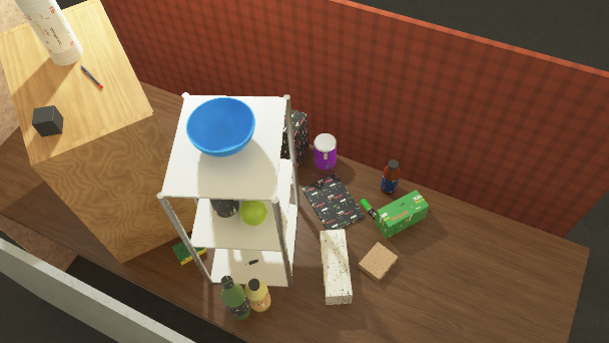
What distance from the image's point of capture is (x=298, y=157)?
1.632 meters

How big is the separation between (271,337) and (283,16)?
3.266ft

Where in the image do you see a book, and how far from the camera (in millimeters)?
(333,203), 1573 millimeters

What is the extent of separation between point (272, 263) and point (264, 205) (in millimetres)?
299

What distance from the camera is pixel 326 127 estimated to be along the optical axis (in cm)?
199.6

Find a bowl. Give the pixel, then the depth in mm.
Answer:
(220, 126), 1112 mm

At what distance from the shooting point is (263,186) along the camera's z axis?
3.373 feet

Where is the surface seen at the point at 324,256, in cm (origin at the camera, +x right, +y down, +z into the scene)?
(5.6, 24.3, 140.8)

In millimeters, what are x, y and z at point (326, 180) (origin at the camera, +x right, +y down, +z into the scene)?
(70, 29, 1621)

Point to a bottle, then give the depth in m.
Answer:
[234,299], 1.260 m

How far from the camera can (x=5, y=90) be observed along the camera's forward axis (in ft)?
5.637

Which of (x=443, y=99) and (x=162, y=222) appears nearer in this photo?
(x=162, y=222)

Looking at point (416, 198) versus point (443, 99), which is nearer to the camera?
point (416, 198)

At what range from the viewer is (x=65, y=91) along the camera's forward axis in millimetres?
1162

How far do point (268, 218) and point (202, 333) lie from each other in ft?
3.663

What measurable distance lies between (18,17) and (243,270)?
115.0cm

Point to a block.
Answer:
(47, 120)

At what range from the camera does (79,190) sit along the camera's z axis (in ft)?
3.847

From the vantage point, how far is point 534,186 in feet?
5.607

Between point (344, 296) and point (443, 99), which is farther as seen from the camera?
point (443, 99)

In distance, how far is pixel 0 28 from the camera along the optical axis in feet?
5.339
